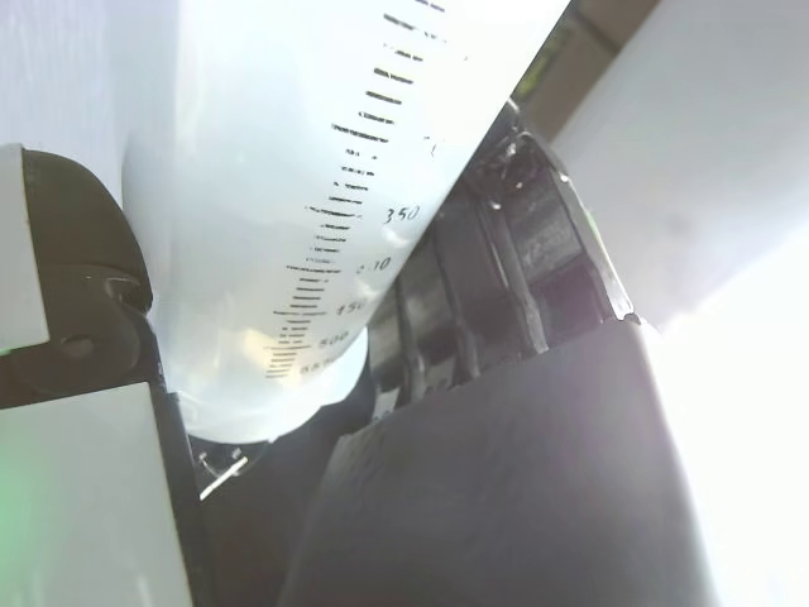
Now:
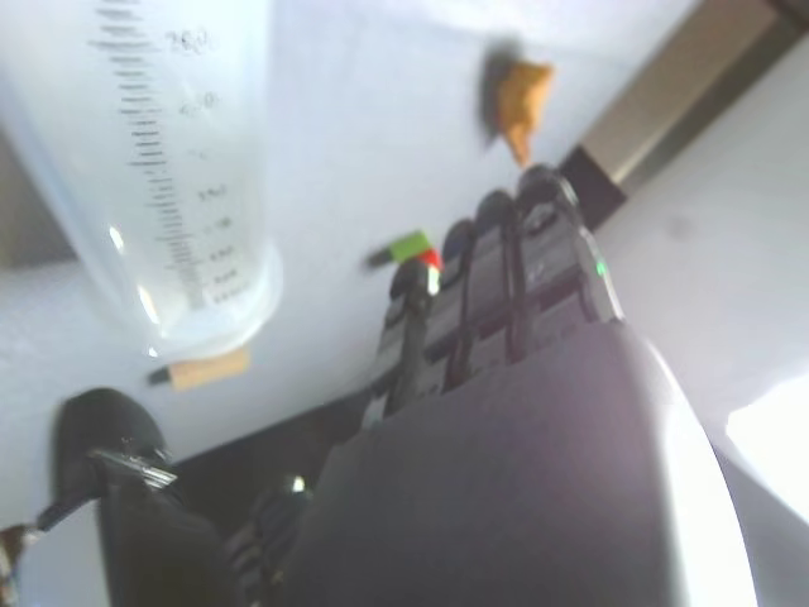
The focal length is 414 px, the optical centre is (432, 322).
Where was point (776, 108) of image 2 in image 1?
[601, 119]
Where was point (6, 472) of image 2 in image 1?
out of view
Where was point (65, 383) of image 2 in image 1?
out of view
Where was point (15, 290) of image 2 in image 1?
out of view
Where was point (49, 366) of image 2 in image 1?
out of view
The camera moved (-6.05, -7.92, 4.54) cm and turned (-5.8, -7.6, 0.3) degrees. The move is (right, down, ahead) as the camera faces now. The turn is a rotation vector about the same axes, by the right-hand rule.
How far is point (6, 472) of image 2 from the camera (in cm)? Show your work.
Same point in image 1: out of view, so can't triangulate
Estimated depth: about 35.5 cm
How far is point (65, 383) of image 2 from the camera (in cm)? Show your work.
Same point in image 1: out of view, so can't triangulate
Estimated depth: about 28.7 cm
